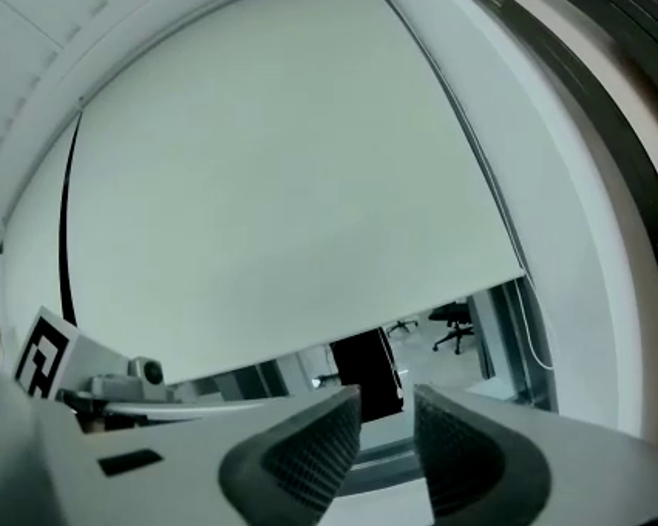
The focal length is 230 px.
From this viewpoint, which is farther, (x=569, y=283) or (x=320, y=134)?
(x=320, y=134)

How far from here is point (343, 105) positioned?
686 mm

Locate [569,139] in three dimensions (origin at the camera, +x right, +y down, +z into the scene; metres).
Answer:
(0.453, -0.260, 0.277)

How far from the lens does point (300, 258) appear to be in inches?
26.26

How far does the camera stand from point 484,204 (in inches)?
22.46

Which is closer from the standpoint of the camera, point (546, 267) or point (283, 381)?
point (546, 267)

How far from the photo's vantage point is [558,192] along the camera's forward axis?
1.082 feet

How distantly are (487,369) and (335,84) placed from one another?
6.281ft

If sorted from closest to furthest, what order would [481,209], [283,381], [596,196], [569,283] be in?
[596,196]
[569,283]
[481,209]
[283,381]

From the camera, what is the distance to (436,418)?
7.5 cm

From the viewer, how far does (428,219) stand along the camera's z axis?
603mm

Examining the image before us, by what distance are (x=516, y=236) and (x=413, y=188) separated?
334mm

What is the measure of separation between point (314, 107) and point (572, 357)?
1065 mm

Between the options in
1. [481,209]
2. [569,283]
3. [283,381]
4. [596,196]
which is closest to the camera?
[596,196]

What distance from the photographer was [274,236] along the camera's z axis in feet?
2.258

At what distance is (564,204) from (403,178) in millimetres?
422

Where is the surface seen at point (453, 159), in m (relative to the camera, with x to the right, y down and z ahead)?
(0.357, -0.318, 0.599)

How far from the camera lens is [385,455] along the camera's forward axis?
721mm

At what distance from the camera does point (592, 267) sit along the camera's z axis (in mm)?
278

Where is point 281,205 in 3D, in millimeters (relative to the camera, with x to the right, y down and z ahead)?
(-141, -167, 692)

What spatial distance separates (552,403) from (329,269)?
831 mm

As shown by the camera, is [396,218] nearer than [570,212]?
No

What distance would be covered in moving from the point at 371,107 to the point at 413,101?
0.453ft
